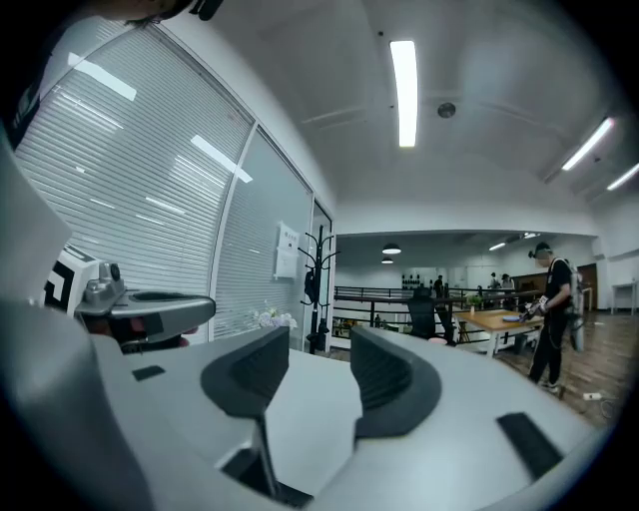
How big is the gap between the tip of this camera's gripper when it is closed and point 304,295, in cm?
157.2

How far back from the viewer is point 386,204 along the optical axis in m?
2.59

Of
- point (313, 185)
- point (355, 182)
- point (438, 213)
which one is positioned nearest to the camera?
point (313, 185)

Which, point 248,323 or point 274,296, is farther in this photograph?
point 274,296

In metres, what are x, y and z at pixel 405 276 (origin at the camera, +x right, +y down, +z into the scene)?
(2.984, 0.807, 4.832)

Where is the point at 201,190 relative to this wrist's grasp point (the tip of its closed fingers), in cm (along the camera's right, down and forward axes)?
(-61.7, -38.7, 52.5)

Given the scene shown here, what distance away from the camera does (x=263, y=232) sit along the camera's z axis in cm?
107.5

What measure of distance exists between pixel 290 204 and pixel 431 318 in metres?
2.32

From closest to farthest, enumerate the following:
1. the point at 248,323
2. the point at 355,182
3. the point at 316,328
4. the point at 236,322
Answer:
the point at 236,322
the point at 248,323
the point at 316,328
the point at 355,182

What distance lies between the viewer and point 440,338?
4.993 ft

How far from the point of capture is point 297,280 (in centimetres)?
149.3

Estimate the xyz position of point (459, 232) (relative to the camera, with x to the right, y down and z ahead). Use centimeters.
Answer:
(249.4, -39.3, 211.7)

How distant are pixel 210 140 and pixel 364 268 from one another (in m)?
5.27

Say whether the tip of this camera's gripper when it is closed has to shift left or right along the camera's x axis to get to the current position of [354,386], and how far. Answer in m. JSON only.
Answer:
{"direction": "right", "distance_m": 0.166}

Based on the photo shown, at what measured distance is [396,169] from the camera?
2.61 meters

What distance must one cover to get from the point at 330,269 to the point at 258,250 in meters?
1.69

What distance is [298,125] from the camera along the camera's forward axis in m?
1.51

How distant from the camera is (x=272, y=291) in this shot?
3.776 ft

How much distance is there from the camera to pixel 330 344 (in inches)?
91.68

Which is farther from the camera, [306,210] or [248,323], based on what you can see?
[306,210]

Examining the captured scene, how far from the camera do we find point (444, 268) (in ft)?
14.39

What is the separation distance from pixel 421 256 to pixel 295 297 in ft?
16.39

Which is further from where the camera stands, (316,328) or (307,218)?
(307,218)

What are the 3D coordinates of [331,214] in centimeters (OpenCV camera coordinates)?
(19.9, -69.7, 257.1)

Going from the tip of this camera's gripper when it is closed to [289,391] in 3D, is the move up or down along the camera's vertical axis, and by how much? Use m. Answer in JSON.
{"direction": "down", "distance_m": 0.535}

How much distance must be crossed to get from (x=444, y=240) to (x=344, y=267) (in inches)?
150.89

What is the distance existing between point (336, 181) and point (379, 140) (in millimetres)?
1141
